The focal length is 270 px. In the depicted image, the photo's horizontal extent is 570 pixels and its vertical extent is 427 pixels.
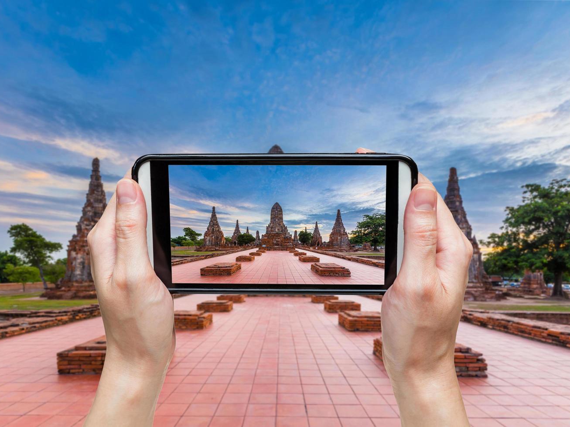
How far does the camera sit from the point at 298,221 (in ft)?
5.03

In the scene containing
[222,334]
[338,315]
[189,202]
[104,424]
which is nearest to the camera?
[104,424]

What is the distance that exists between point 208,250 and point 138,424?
79 cm

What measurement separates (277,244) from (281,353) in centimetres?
501

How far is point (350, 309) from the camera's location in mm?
10182

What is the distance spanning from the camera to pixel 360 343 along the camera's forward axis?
21.1 ft

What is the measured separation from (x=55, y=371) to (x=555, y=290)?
2826cm

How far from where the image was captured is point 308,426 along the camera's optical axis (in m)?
3.31

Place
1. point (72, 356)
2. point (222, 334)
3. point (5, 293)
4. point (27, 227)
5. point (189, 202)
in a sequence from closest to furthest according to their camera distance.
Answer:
point (189, 202), point (72, 356), point (222, 334), point (5, 293), point (27, 227)

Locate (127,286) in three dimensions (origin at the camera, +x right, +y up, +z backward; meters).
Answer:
(-0.66, -0.30, -1.11)

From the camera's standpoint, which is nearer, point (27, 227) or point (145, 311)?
point (145, 311)

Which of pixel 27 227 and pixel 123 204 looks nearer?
pixel 123 204

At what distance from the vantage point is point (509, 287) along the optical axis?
2850 cm

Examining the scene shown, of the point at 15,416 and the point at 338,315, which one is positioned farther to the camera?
the point at 338,315

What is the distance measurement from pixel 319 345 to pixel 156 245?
5.92 meters

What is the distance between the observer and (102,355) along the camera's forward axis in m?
4.52

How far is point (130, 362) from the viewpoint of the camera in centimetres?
112

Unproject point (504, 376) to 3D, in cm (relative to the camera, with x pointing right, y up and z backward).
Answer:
(380, -283, -485)

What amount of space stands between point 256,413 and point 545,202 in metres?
25.4

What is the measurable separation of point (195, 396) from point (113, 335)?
3575mm

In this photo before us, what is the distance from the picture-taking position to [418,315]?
1.13 m

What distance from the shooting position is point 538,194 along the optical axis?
833 inches

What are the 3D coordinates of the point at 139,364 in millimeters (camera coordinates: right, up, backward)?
(-619, -644, -1127)
